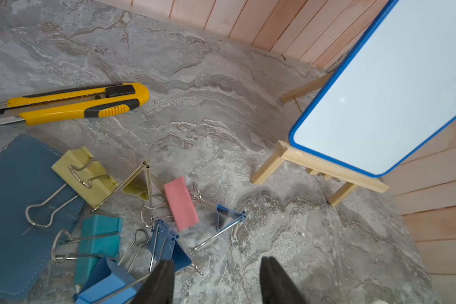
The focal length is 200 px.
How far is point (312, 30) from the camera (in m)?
0.510
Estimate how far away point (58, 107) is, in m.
0.201
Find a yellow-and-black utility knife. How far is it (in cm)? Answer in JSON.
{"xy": [107, 101], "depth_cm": 22.7}
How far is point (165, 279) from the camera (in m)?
0.078
